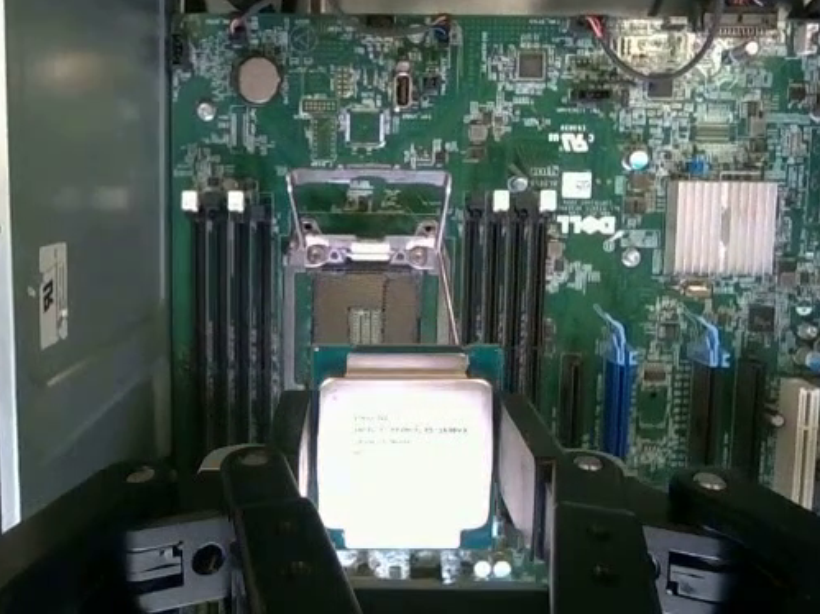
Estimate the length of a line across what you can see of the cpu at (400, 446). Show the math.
True size ≈ 4.3 cm
Edge pixels: (400, 352), (400, 547)
Size in pixels = 547 - 352 = 195 px
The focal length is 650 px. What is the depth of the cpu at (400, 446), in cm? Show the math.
Distance = focal length × true size / size in pixels = 650 × 4.3 / 195 = 14.3 cm
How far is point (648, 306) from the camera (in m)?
0.295
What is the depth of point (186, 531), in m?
0.096
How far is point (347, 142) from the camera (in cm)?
29.3
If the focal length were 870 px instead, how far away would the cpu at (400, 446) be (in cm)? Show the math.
Distance = focal length × true size / size in pixels = 870 × 4.3 / 195 = 19.2 cm
